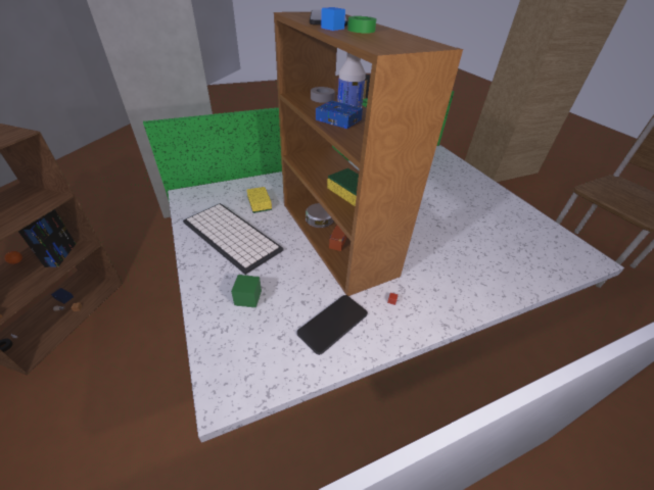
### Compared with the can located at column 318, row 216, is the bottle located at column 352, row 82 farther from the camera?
No.

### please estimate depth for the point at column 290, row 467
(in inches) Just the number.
48.3

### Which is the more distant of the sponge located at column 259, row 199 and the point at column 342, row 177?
sponge located at column 259, row 199

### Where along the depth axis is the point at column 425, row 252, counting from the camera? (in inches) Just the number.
37.0

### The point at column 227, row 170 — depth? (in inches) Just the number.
46.7

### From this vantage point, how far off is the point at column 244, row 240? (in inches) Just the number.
36.2

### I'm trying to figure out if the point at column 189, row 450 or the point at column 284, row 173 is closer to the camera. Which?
point at column 284, row 173

